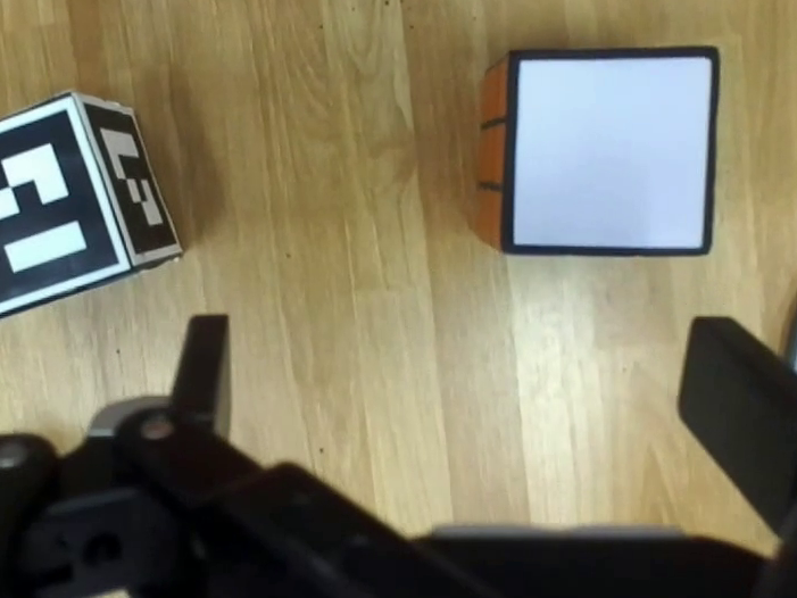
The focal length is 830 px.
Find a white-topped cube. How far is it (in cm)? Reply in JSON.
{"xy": [612, 156], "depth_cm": 22.1}
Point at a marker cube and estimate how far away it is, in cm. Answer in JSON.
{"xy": [26, 213], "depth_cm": 24.5}
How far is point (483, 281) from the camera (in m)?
0.287
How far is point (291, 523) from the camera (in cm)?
8.9
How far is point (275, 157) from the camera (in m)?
0.290
